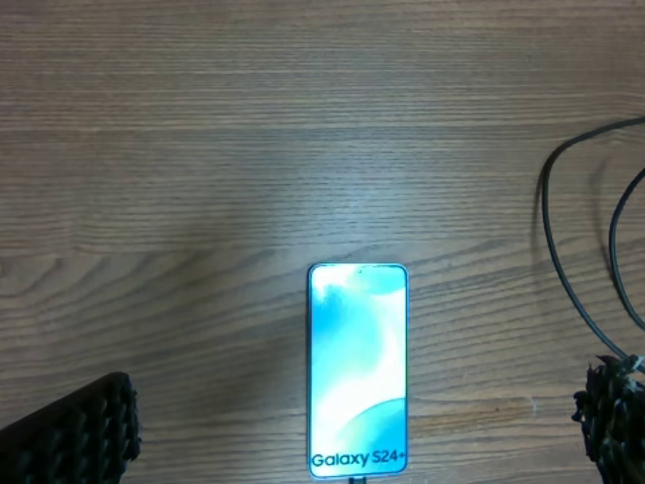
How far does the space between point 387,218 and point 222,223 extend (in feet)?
0.413

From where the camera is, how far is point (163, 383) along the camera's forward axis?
1.052ft

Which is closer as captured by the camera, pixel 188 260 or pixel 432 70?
pixel 188 260

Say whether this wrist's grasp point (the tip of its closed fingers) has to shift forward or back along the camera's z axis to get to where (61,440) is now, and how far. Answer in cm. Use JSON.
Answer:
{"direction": "back", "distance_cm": 2.7}

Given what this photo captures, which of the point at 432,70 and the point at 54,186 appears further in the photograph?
the point at 432,70

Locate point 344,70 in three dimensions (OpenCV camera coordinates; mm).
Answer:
(18, -135, 343)

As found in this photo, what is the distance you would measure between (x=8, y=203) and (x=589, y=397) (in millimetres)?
362

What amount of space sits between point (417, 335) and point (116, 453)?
28.2 cm

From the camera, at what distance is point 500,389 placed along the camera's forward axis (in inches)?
13.57

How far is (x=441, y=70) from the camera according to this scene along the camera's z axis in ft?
1.151

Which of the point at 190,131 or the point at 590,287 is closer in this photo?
the point at 190,131

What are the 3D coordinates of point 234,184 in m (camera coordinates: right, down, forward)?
(-0.065, -0.043, 0.332)

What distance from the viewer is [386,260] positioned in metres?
0.340

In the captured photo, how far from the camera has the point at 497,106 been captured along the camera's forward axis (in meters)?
0.354

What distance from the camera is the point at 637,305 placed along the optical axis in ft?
1.177

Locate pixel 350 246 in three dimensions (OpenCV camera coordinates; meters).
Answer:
(0.022, 0.004, 0.338)

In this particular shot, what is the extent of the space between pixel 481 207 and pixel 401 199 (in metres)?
0.068

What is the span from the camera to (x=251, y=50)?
0.337 m

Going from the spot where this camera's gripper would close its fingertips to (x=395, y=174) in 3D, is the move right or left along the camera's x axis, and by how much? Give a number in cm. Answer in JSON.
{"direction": "right", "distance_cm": 5.3}

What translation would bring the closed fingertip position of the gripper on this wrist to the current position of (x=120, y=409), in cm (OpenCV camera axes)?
(-4.3, -0.2, -1.0)

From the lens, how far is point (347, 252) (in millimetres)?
337

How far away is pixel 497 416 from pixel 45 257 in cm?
36.1

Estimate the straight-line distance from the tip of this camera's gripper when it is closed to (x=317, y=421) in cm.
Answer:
24.8

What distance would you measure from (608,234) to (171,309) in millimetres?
361

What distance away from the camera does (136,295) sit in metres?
0.322
